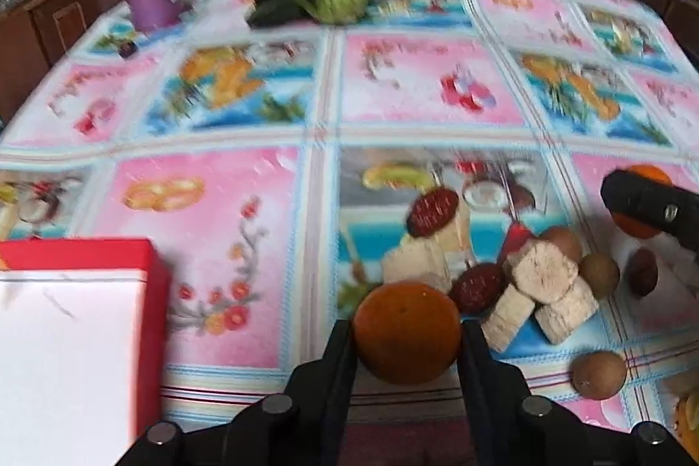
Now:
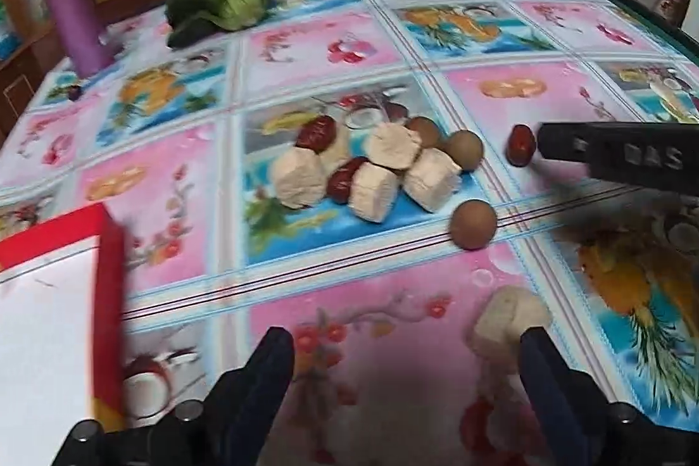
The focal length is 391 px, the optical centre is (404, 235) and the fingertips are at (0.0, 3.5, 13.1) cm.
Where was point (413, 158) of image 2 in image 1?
[562, 294]
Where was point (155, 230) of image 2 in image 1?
[213, 282]
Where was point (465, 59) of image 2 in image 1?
[590, 140]
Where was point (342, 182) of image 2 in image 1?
[472, 295]
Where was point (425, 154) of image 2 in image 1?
[573, 289]
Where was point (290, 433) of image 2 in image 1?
out of view
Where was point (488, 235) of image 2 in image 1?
[612, 392]
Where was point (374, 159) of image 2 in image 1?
[522, 286]
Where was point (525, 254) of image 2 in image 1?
[633, 406]
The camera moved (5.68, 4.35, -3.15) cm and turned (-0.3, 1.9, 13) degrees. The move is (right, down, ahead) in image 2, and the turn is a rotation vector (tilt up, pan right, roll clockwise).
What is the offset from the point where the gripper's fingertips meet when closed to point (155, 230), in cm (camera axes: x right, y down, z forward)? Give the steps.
In image 1: (213, 282)
Lens distortion: too large to triangulate
Depth ≈ 19.1 cm
Right of the camera ≈ -14.3 cm
Down from the camera ≈ -0.3 cm
Offset = (right, down, depth) − fingertips = (-14.3, -0.3, 19.1) − (0.0, 3.5, 13.1) = (-14.3, -3.8, 6.0) cm
Between the fingers? no
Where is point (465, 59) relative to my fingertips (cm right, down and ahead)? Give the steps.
In image 1: (590, 140)
Lens distortion: too large to triangulate
Depth ≈ 28.8 cm
Right of the camera ≈ 4.9 cm
Down from the camera ≈ -14.1 cm
Offset = (right, down, depth) − fingertips = (4.9, -14.1, 28.8) − (0.0, 3.5, 13.1) = (4.9, -17.6, 15.7) cm
Between the fingers? no
